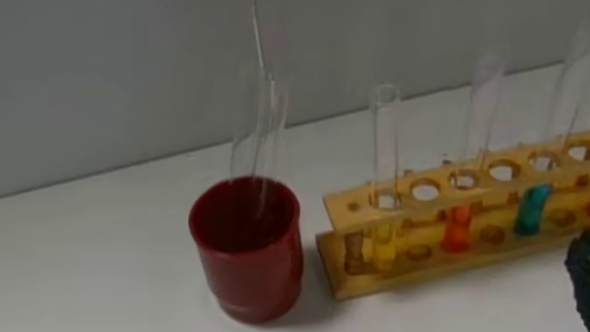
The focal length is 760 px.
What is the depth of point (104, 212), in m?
0.697
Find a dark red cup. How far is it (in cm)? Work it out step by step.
Pixel: (247, 211)
Opposite edges: (242, 178), (251, 322)
Apparent size = √((251 − 242)² + (322 − 178)²) = 144 px
Physical size ≈ 11.0 cm
Depth = focal length × physical size / apparent size = 760 × 11.0 / 144 = 58.1 cm
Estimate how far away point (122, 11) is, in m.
0.621
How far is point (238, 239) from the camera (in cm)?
61.1
